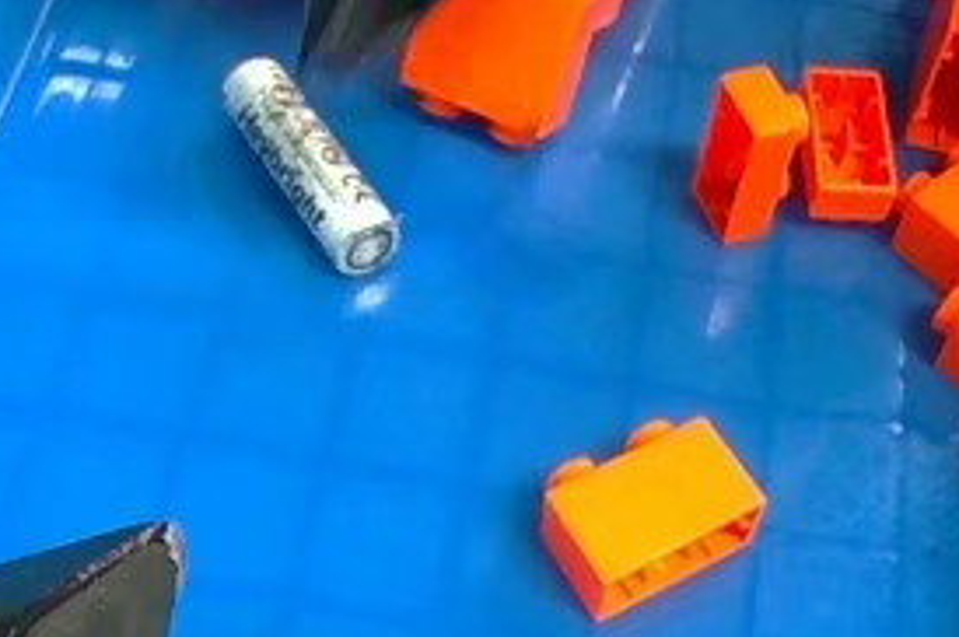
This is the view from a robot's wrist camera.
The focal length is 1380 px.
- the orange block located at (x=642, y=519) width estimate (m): 0.022
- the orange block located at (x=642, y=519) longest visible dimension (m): 0.033
